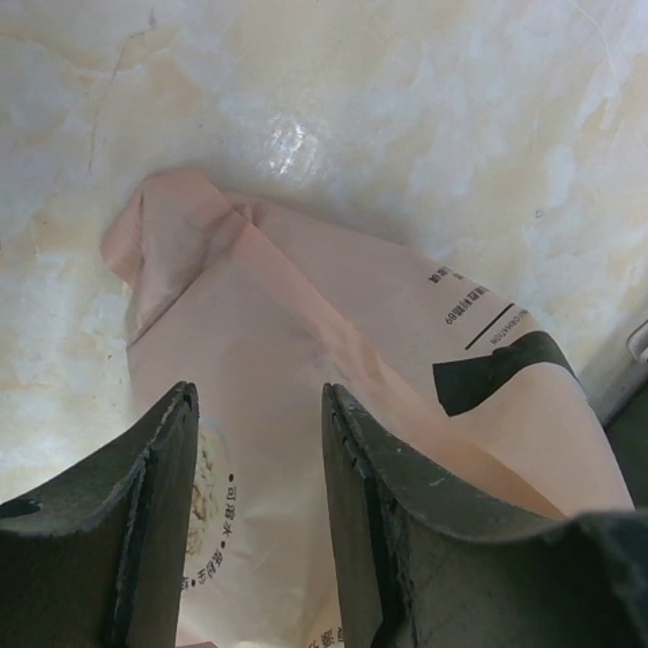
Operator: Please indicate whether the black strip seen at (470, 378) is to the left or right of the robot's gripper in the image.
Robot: right
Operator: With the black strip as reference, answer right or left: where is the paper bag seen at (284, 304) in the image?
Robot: left
